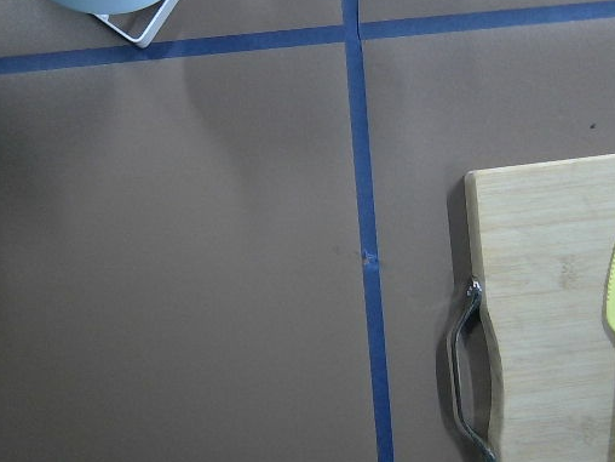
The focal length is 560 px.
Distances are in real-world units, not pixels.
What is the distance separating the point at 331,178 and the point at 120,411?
0.19 m

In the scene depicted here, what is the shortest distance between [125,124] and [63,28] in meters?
0.07

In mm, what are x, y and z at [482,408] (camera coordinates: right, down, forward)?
(104, 106, 342)

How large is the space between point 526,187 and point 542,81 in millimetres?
65

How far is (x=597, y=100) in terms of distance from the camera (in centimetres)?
33.6

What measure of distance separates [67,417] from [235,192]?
0.17 m

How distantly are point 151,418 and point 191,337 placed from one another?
0.178ft

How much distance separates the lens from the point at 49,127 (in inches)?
12.62

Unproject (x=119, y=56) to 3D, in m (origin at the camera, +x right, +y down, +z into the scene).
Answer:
(-0.109, -0.101, 0.321)

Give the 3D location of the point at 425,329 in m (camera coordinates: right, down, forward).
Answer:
(0.070, 0.058, 0.339)

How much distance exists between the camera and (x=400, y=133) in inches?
13.06

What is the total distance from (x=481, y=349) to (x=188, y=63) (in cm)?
24.1

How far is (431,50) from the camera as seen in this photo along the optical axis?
1.083 feet

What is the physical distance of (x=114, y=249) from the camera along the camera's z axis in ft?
1.07

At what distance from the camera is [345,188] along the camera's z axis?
33.1 cm

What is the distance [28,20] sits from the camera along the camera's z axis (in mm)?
317

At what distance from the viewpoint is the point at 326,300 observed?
33.5cm

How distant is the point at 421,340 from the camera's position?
339mm
